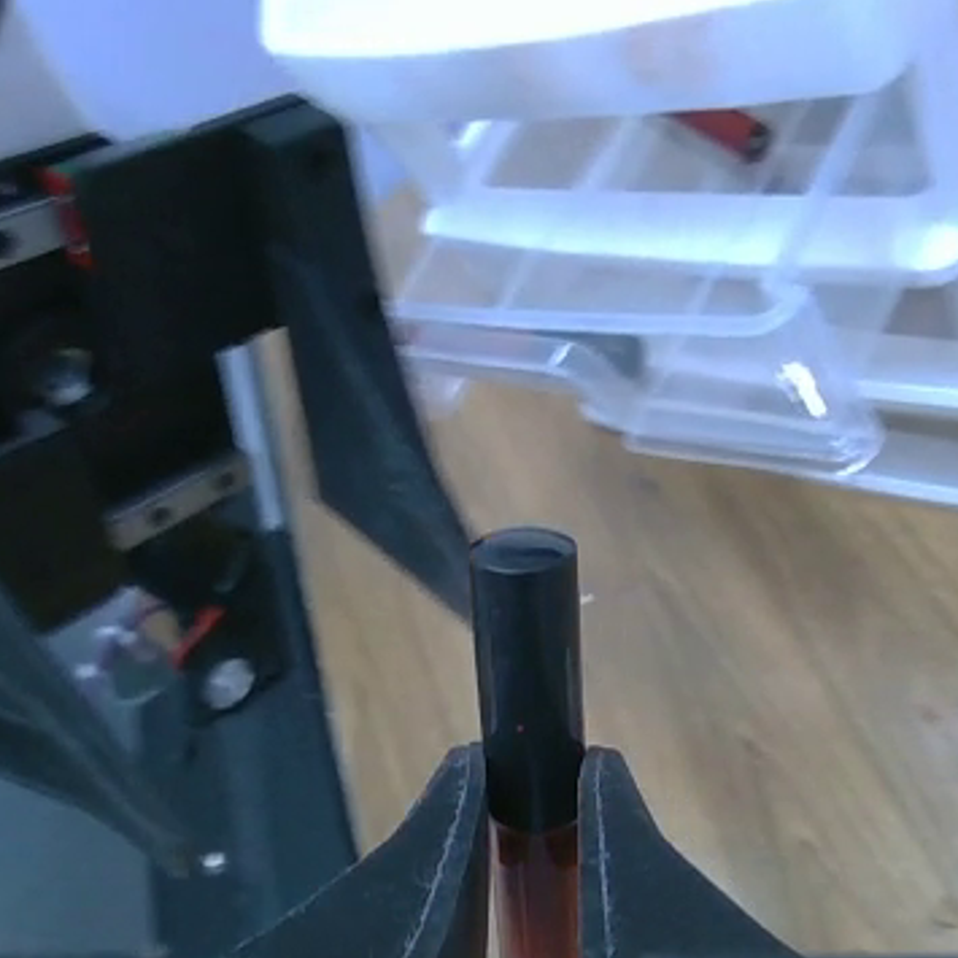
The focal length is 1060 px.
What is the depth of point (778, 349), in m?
0.248
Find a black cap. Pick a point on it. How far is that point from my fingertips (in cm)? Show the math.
Where the fingertips would meet: pixel (541, 772), depth ≈ 14.9 cm
Black cap: pixel (519, 565), depth ≈ 12.6 cm
Ahead = object depth − fingertip depth = 12.6 − 14.9 = -2.3 cm
Right of the fingertips ≈ -0.2 cm
Down from the fingertips ≈ -2.7 cm
Straight-line distance = √(ahead² + right² + down²) = √((-2.3)² + (-0.2)² + (-2.7)²) = 3.6 cm
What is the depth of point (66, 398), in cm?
23.0
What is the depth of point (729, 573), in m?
0.450
